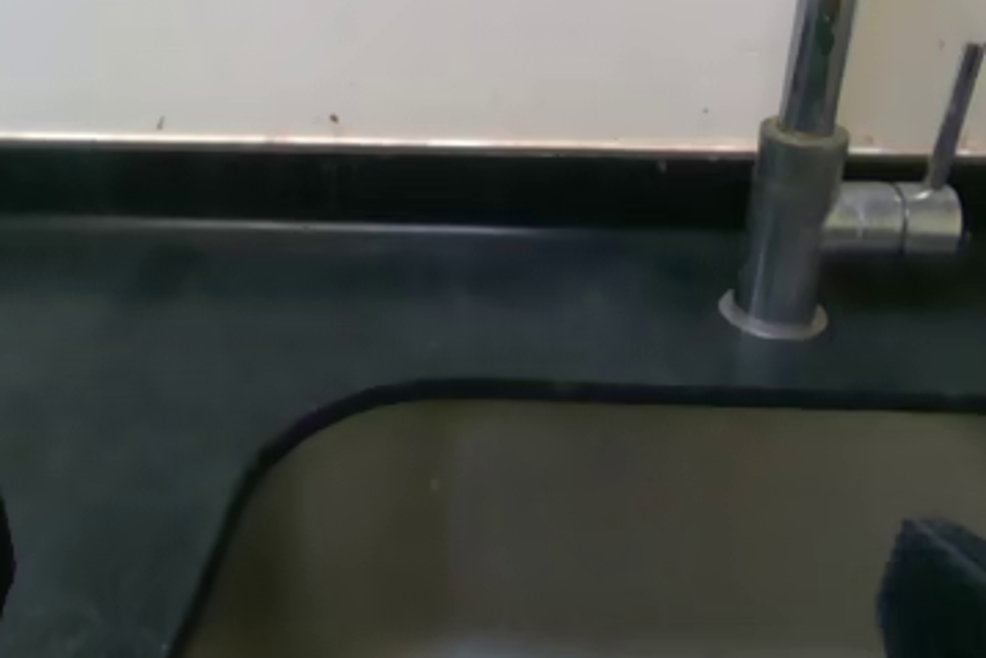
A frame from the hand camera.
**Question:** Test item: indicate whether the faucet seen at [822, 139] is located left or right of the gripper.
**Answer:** Looks like right.

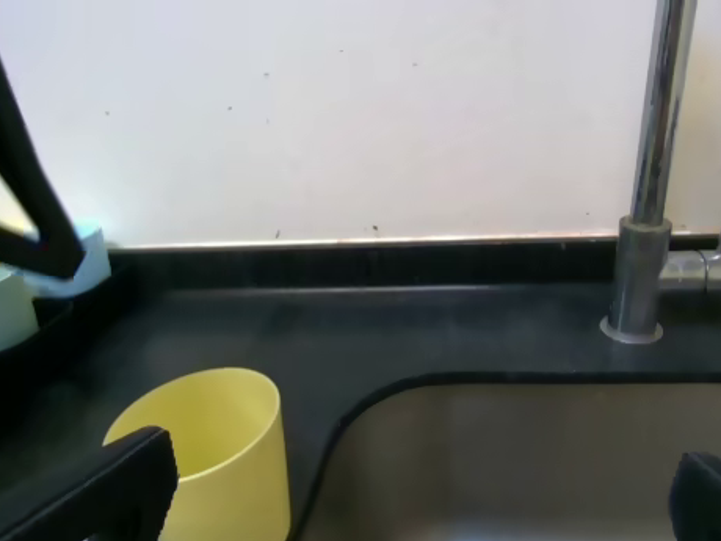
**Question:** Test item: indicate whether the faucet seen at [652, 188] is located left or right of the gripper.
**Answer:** Looks like right.

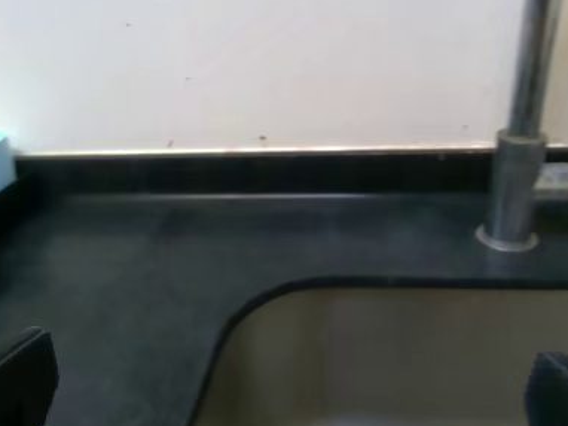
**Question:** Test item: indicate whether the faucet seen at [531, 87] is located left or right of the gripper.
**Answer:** Looks like right.

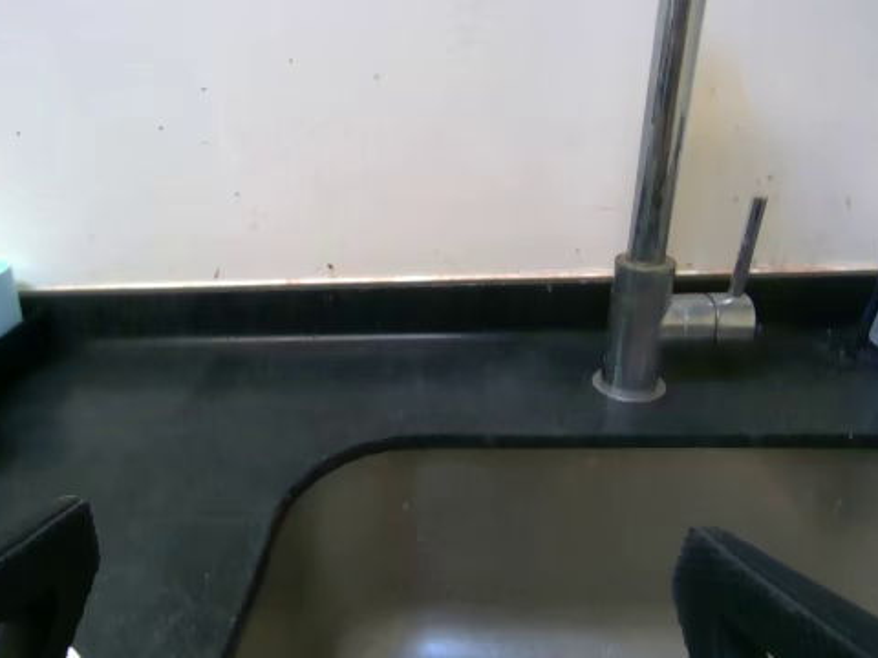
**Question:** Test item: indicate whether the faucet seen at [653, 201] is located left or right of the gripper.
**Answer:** Looks like right.

